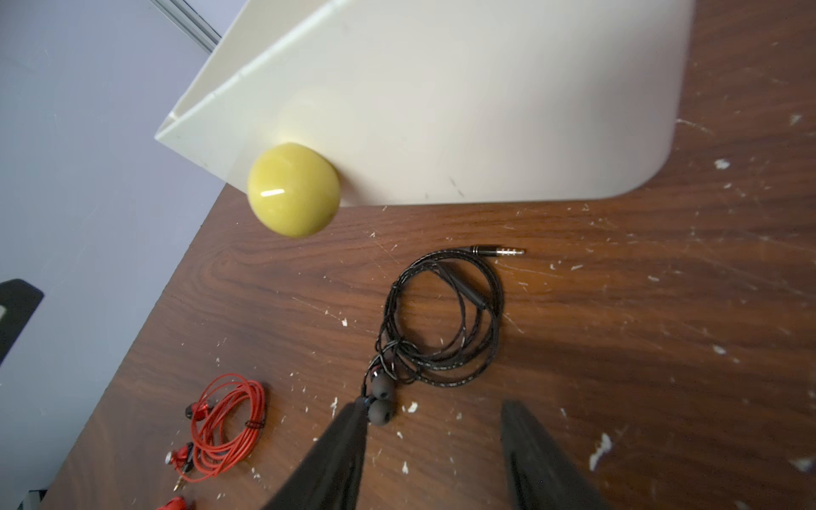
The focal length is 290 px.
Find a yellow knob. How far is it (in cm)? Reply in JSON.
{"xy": [293, 186], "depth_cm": 8.9}
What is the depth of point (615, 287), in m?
0.125
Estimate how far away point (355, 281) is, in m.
0.220
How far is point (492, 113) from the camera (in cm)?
6.0
